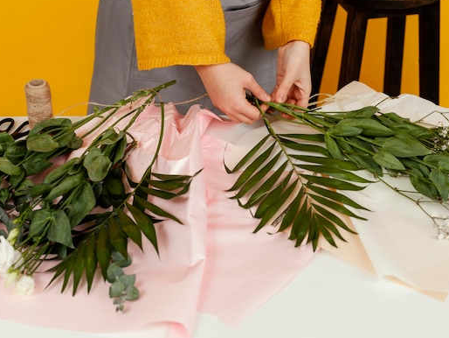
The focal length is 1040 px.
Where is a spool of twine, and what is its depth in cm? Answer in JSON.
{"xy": [37, 102], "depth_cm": 215.5}
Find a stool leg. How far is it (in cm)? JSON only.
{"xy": [429, 52], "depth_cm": 327.1}
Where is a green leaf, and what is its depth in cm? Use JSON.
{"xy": [327, 162], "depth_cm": 198.0}
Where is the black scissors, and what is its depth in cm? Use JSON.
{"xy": [10, 125], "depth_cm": 226.0}
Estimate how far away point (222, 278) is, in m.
1.832
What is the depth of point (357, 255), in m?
1.892
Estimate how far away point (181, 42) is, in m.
2.126
